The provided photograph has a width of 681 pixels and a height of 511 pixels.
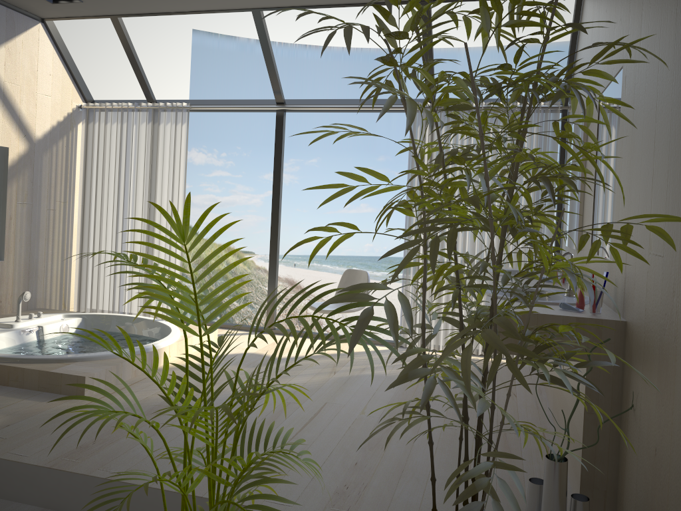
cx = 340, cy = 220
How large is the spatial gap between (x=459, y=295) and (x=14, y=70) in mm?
5011

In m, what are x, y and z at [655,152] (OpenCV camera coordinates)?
(1.05, -0.23, 1.96)

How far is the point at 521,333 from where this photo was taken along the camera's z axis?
1.33 m

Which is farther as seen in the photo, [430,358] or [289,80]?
[289,80]

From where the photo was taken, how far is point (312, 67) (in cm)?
1553

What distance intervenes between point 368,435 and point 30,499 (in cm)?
155

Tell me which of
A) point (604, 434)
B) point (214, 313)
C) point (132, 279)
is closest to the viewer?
point (214, 313)

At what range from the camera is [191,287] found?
14.8 meters

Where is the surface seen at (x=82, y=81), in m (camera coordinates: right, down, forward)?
(-2.55, -1.37, 5.80)

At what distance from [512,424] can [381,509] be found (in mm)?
1430

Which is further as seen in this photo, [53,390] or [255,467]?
[53,390]

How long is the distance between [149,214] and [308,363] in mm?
2303

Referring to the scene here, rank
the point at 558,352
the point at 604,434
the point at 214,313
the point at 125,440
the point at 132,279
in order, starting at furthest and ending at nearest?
1. the point at 132,279
2. the point at 125,440
3. the point at 604,434
4. the point at 214,313
5. the point at 558,352

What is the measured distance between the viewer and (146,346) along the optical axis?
13.2 feet

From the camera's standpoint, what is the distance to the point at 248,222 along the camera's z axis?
15306mm

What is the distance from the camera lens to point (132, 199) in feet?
18.7

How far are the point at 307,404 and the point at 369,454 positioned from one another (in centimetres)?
75

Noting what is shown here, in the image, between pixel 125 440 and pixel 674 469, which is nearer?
pixel 674 469

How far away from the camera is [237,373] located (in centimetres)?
144

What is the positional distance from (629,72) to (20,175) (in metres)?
4.85

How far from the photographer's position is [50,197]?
551 cm

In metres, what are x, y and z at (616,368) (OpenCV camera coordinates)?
(1.06, 0.57, 2.27)

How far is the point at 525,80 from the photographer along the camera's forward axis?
113cm
